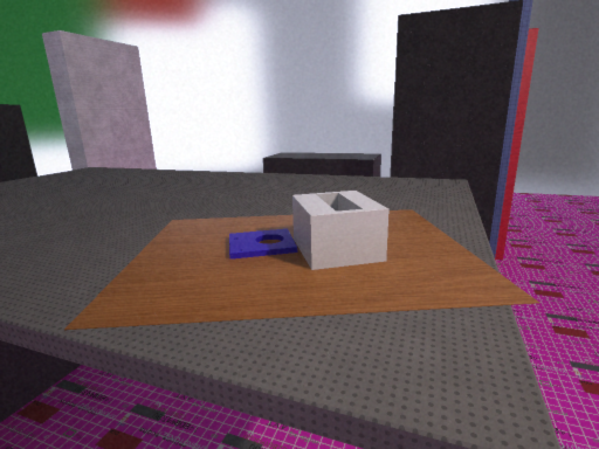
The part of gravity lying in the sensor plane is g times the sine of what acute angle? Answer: 72 deg.
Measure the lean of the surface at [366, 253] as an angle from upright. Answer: 0 deg.
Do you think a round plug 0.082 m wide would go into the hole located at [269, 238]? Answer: No.
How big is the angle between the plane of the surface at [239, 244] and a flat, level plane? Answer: 0 deg.
